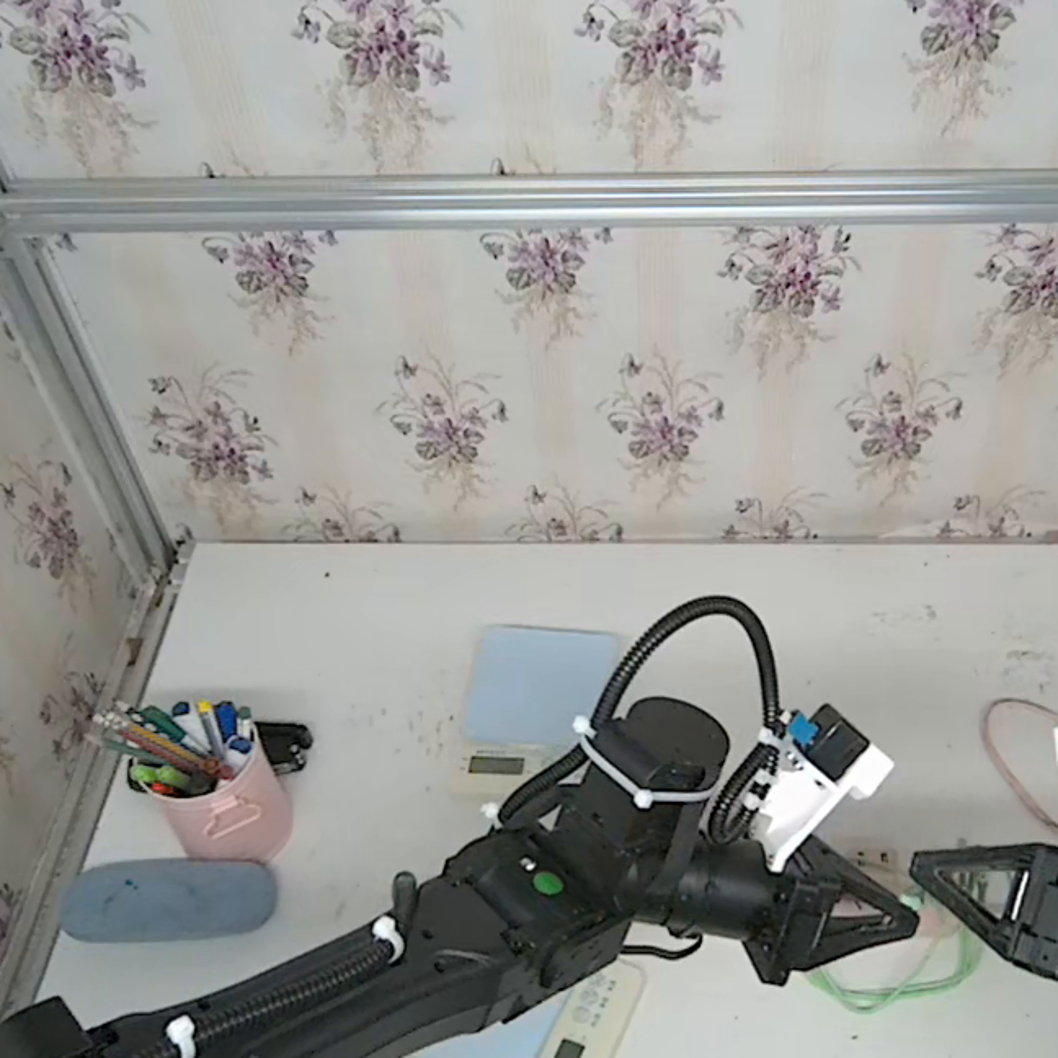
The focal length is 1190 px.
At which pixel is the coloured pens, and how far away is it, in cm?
(183, 746), 94.0 cm
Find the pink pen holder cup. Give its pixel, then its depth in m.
(245, 815), 0.924 m
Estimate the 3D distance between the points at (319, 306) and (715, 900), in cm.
69.5
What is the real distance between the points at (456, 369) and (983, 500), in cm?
54.9
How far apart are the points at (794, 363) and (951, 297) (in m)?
0.15
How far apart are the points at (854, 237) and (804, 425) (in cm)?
19.5
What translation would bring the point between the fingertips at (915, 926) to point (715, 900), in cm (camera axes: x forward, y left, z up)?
-5.7, 11.9, 2.7
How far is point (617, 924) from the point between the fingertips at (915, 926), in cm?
20.1
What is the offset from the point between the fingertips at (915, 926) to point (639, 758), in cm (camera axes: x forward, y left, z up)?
-12.0, 15.8, 10.9
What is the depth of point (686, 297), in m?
1.07
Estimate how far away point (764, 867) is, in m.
0.66
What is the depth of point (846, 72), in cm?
92.6
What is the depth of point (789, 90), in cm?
93.6
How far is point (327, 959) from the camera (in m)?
0.51
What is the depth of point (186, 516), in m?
1.22
